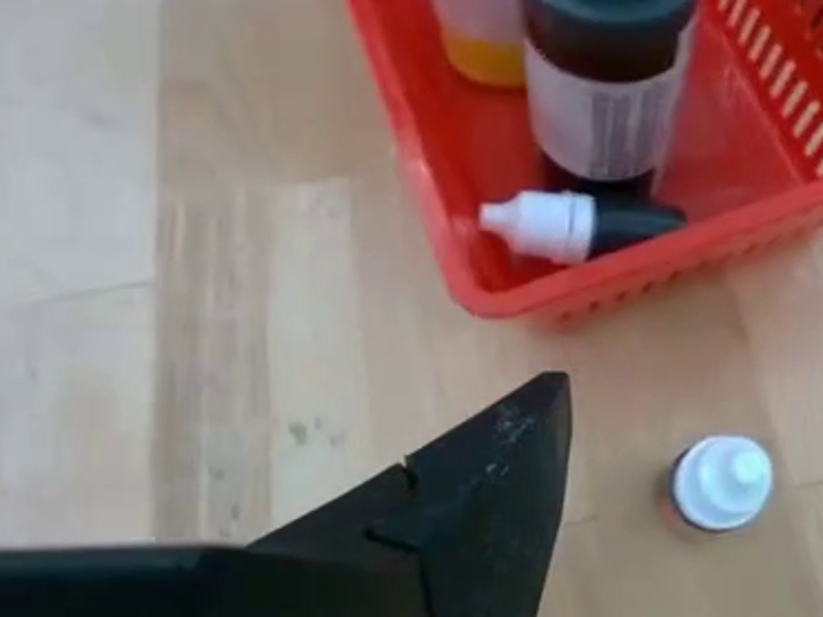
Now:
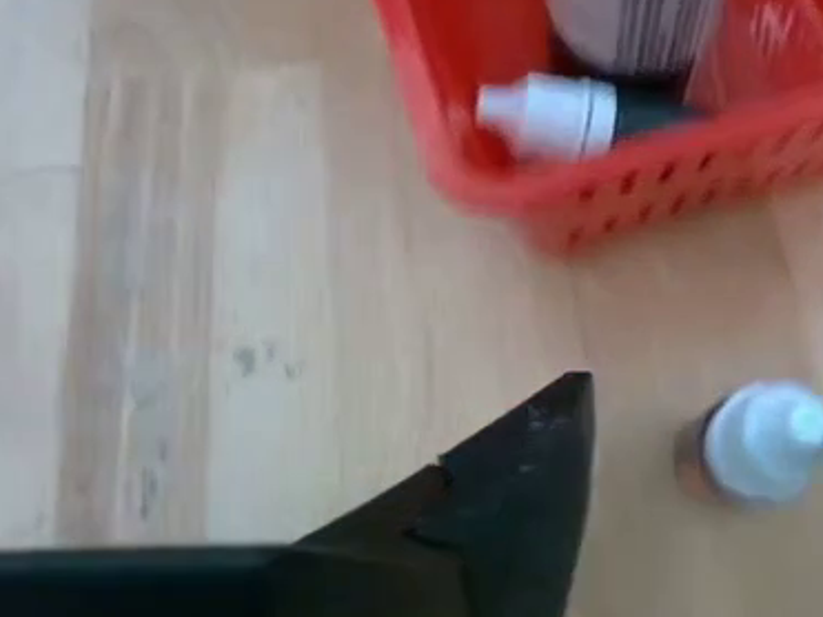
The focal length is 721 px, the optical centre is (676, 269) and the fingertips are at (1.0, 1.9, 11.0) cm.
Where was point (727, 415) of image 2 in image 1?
[688, 464]
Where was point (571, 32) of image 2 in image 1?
[554, 151]
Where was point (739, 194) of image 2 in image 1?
[700, 270]
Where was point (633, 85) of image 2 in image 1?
[607, 189]
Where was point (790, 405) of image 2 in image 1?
[734, 454]
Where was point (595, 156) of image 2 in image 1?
[577, 254]
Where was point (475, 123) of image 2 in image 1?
[479, 231]
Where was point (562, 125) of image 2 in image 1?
[550, 229]
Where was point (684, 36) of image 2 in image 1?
[645, 152]
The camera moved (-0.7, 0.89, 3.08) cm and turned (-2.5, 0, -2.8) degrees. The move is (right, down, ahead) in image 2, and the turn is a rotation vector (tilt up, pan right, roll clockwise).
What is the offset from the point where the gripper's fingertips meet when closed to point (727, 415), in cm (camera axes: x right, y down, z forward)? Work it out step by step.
Same point in image 1: (688, 464)
Lens distortion: small
Corrected for the turn = (688, 464) rotated by (2.5, 0, 2.8) degrees = (679, 431)
Shift in x = 679 - 727 = -48 px
Pixels from centre = 679 - 676 = 3 px
Depth = (focal length × move right - pixels from centre × move ahead) / shift = (721 × (-0.7) - 3 × 3.08) / (-48) = (-504.7 - 9.24) / (-48) = -513.94 / (-48) = 10.7 cm
Right of the camera = (x - centre x) × depth / focal length = (727 - 676) × 10.7 / 721 = 0.8 cm
Down from the camera = (y - centre y) × depth / focal length = (415 - 269) × 10.7 / 721 = 2.2 cm
Offset = (right, down, depth) - fingertips = (0.8, 2.2, 10.7) - (1.0, 1.9, 11.0) = (-0.2, 0.3, -0.3) cm
Between the fingers? yes
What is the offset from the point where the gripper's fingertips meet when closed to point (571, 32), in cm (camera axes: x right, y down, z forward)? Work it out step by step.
Same point in image 1: (554, 151)
Lens distortion: small
Corrected for the turn = (554, 151) rotated by (2.5, 0, 2.8) degrees = (560, 113)
Shift in y = 113 - 32 = 81 px
Pixels from centre = 113 - 269 = -156 px
Depth = (focal length × move down - pixels from centre × move ahead) / shift = (721 × 0.89 - (-156) × 3.08) / 81 = (641.69 - (-480.48)) / 81 = 1122.17 / 81 = 13.9 cm
Right of the camera = (x - centre x) × depth / focal length = (571 - 676) × 13.9 / 721 = -2.0 cm
Down from the camera = (y - centre y) × depth / focal length = (32 - 269) × 13.9 / 721 = -4.6 cm
Offset = (right, down, depth) - fingertips = (-2.0, -4.6, 13.9) - (1.0, 1.9, 11.0) = (-3.0, -6.5, 2.9) cm
Between the fingers? no
